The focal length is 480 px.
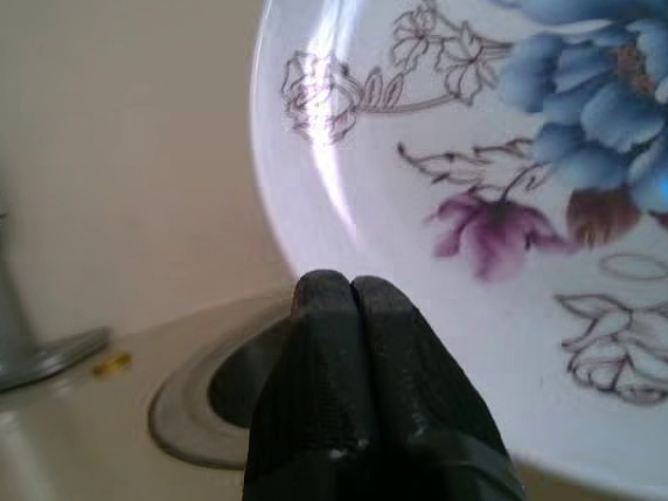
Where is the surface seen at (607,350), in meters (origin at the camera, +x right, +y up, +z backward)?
(0.068, -0.025, -0.121)

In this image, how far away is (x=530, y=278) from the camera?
134 millimetres

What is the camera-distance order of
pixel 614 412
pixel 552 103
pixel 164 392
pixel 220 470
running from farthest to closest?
pixel 164 392, pixel 220 470, pixel 552 103, pixel 614 412

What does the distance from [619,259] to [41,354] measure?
831mm

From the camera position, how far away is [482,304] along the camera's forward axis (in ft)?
0.448

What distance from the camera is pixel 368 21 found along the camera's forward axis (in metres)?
0.143

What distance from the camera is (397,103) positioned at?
149 mm

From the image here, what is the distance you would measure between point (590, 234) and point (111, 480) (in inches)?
12.47

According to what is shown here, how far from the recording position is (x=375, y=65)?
0.145 metres

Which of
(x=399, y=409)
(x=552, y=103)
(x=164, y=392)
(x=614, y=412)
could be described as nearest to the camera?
(x=399, y=409)

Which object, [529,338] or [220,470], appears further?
[220,470]

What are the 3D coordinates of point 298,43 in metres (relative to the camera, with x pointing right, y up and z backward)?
(-0.011, 0.065, -0.147)

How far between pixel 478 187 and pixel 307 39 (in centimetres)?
7.0

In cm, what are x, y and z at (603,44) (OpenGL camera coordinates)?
(7.2, 5.5, -12.8)

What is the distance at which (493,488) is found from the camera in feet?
0.196

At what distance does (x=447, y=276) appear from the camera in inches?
5.65

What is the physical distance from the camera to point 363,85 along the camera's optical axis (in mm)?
143

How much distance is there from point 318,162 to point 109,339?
0.769 metres

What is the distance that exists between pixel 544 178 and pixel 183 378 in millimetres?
427

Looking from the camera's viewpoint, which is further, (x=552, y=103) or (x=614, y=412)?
(x=552, y=103)

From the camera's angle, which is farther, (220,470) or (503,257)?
(220,470)

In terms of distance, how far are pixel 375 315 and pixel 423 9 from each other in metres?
0.107

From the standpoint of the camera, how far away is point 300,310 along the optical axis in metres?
0.080
